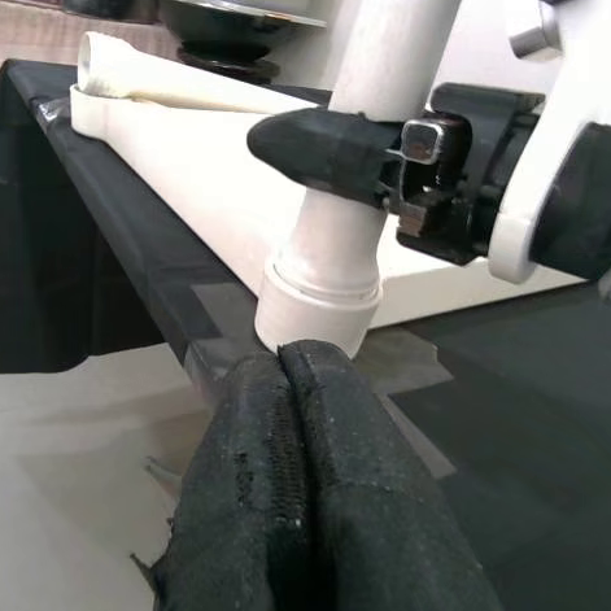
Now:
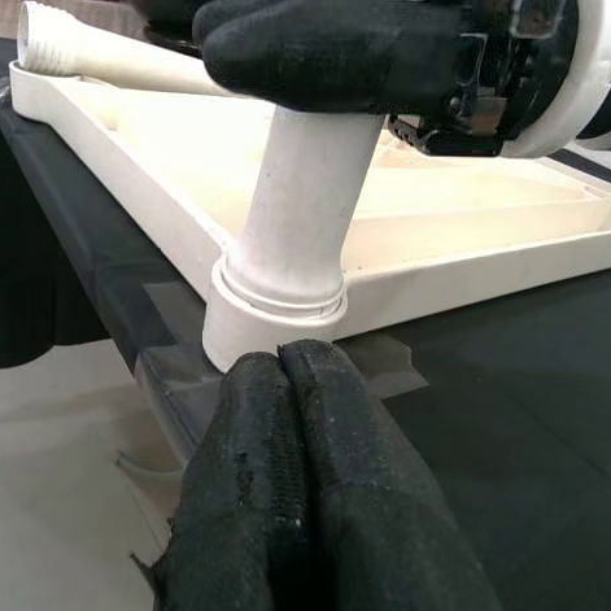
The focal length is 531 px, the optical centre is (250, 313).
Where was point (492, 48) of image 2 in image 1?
moved
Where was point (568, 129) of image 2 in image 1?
moved
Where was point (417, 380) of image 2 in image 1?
[442, 373]
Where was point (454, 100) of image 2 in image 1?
moved
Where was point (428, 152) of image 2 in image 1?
moved
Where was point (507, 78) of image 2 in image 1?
moved
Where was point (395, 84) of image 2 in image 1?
moved
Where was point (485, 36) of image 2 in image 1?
moved
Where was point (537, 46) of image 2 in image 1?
moved
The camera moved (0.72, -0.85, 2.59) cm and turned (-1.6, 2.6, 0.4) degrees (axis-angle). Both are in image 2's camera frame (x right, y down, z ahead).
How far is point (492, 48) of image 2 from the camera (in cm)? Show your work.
In image 1: it moved, so can't triangulate
Depth ≈ 13.3 cm
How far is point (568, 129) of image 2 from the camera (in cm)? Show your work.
In image 1: it moved, so can't triangulate
Depth ≈ 14.6 cm
